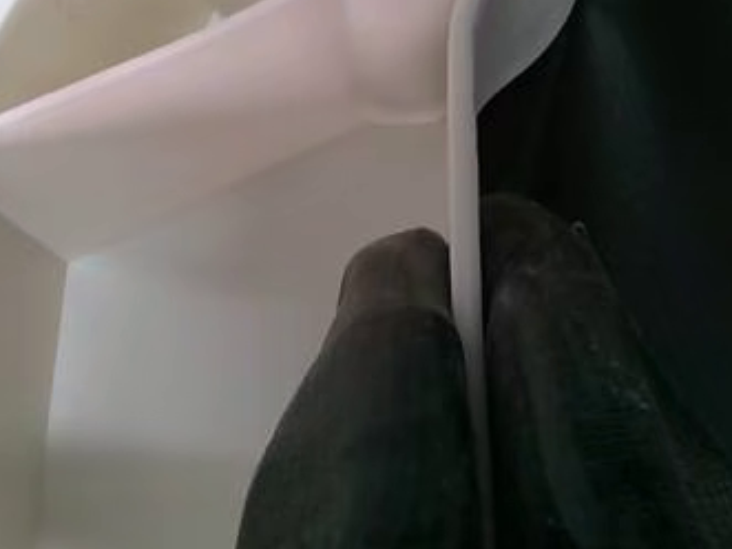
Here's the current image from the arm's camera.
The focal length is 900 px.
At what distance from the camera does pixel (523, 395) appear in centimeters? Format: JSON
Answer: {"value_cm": 6.6}
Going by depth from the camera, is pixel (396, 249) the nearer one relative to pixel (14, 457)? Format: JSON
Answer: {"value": true}
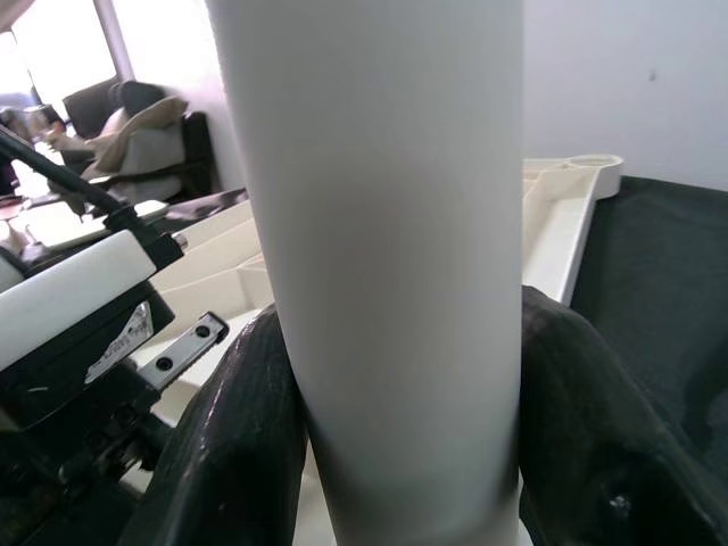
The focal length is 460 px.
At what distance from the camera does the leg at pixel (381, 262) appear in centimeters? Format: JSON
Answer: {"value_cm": 5.6}
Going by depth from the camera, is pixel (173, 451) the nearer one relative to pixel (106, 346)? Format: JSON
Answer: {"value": true}
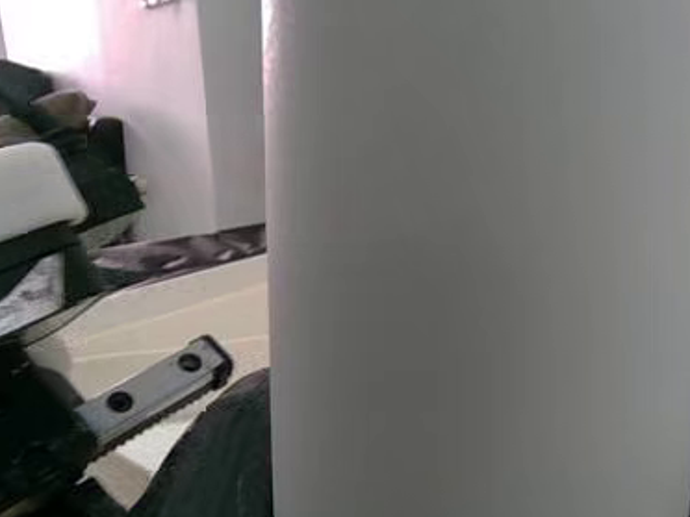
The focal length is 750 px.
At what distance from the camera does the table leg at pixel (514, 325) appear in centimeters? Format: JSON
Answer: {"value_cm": 5.5}
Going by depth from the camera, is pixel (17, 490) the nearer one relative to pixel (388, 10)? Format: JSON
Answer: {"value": false}
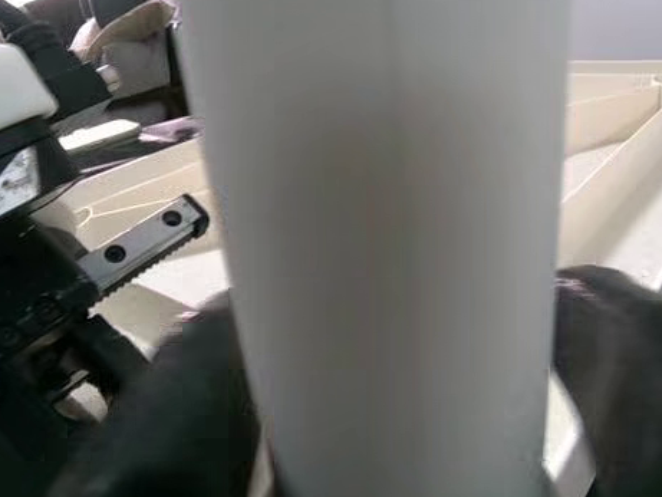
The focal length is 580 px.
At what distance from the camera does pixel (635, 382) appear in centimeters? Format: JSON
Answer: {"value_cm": 6.3}
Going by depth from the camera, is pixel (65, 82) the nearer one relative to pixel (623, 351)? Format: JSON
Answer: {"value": false}
